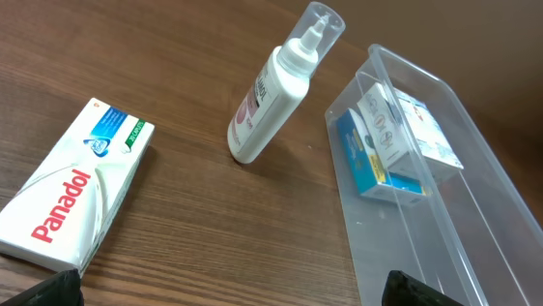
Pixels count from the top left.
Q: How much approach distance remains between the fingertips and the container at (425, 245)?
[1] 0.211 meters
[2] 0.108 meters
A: [2] 0.108 meters
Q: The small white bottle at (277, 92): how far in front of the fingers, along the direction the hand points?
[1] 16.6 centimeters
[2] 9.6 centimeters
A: [1] 16.6 centimeters
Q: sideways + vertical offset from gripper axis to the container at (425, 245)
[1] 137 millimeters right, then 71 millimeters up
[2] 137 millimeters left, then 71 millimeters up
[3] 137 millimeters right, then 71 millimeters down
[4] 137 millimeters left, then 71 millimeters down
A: [3] 137 millimeters right, then 71 millimeters down
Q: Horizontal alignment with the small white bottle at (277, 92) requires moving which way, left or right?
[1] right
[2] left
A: [1] right
